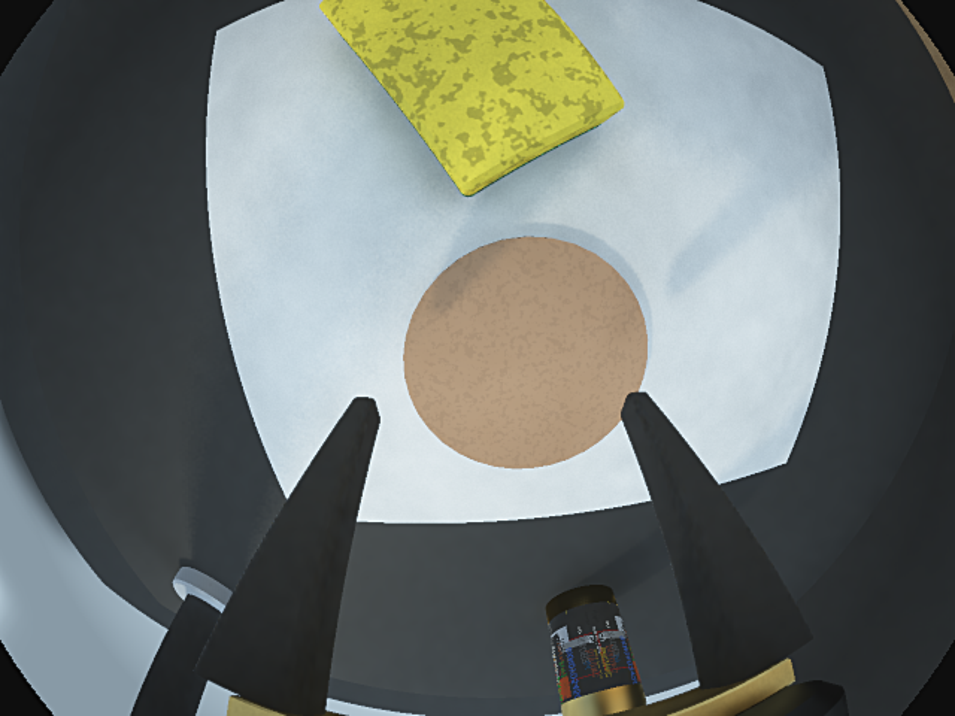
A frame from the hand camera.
The off-center distance of the bottle seen at (593, 654) from the gripper centerline is 5.9 cm to the right.
As far as I can tell, the sponge seen at (479, 78) is 7.2 cm from the camera.
The remaining forward travel before the fingers are even with the coaster seen at (524, 352) is 2.7 cm.
Along the tool axis, the surface at (655, 296) sits beyond the tool tip by 3.8 cm.
Looking down the gripper's axis, the fingertips are behind the surface at (291, 63) by 6.2 cm.
Relative to the camera, the bottle seen at (593, 654) sits at a depth of 14.1 cm.
